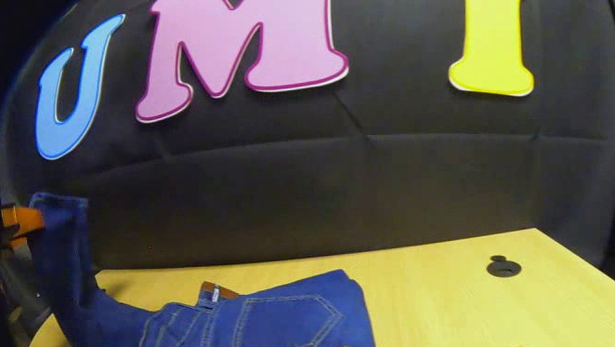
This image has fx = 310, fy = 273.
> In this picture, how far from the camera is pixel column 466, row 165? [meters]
~0.428 meters.
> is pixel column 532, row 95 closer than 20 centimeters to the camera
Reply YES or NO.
NO.
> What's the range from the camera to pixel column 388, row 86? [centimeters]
~41.4 centimeters.
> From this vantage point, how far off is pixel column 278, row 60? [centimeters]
~41.6 centimeters.
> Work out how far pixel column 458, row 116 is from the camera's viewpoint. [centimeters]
~41.1 centimeters.
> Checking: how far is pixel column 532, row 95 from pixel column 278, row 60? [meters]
~0.417 meters.
